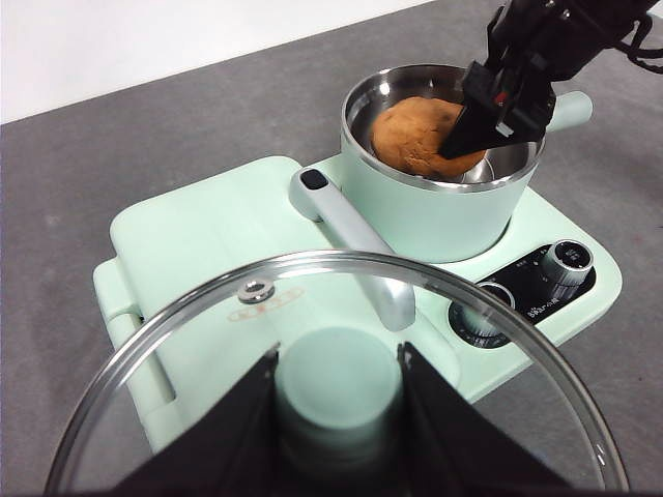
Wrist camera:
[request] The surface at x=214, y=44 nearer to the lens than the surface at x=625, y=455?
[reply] No.
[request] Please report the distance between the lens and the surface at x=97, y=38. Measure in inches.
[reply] 22.5 inches.
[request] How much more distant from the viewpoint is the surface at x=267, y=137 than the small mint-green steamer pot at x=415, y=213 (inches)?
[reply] 9.0 inches.
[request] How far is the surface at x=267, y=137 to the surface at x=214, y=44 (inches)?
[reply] 7.6 inches.
